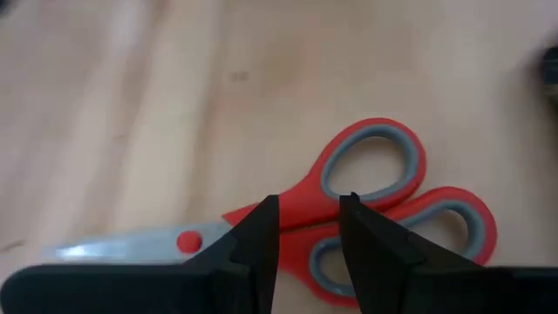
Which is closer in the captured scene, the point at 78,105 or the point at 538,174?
the point at 538,174

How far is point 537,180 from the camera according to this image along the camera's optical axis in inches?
4.21

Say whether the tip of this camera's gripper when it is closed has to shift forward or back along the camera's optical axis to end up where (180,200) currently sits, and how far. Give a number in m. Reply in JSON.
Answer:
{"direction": "forward", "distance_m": 0.022}

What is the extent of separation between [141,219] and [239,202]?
0.047 meters

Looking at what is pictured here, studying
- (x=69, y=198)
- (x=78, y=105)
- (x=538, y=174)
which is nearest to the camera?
(x=538, y=174)

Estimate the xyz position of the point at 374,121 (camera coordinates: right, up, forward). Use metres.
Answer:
(0.038, 0.015, 0.115)

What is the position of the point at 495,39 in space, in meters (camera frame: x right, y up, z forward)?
(0.102, 0.056, 0.133)

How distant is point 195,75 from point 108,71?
60 mm

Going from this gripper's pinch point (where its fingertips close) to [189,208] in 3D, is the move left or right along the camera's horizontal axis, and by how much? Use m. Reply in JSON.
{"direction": "left", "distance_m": 0.051}

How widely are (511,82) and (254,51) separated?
124 mm

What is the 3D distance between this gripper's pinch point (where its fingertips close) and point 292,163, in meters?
0.024

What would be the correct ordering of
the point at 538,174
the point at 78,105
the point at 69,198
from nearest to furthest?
the point at 538,174 → the point at 69,198 → the point at 78,105

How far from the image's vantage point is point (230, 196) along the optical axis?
12.7 cm

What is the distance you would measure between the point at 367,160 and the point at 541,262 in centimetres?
6.8

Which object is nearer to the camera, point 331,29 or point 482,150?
point 482,150

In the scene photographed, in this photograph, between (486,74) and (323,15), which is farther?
(323,15)

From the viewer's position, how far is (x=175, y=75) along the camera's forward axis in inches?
6.35

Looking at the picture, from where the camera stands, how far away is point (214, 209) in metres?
0.126

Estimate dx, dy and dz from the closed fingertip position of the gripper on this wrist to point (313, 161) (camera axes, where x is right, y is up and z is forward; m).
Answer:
(0.004, 0.017, 0.014)

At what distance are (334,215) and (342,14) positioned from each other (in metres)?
0.113

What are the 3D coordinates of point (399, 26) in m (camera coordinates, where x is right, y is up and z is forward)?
(0.062, 0.069, 0.146)

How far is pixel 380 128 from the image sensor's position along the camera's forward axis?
113 millimetres

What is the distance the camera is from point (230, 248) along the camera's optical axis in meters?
0.065

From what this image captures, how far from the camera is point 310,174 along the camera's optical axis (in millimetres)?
112

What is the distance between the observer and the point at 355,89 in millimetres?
137

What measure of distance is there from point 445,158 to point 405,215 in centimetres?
3.5

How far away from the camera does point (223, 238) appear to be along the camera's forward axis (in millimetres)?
71
